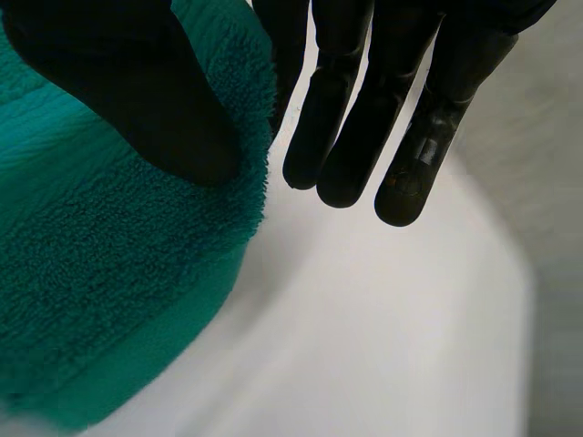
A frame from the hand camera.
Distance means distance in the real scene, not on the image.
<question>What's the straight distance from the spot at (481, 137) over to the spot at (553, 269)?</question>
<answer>In the real scene, the spot at (481, 137) and the spot at (553, 269) are separated by 25.6 centimeters, point to point.</answer>
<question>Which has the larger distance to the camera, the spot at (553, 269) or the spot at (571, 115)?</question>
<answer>Looking at the spot at (553, 269) and the spot at (571, 115), the one further back is the spot at (553, 269).</answer>
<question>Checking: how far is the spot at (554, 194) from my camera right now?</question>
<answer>Relative to the camera, the spot at (554, 194) sits at a depth of 55.2 centimeters.</answer>
